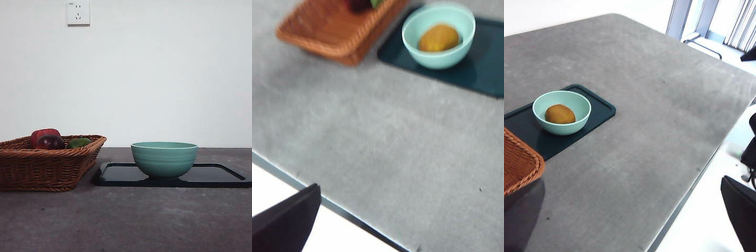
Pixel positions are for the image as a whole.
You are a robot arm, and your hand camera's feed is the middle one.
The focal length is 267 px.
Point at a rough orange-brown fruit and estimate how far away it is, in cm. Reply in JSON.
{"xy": [438, 38], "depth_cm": 43.9}
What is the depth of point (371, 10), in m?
0.57
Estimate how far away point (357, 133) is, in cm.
43.0
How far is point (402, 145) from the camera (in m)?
0.41
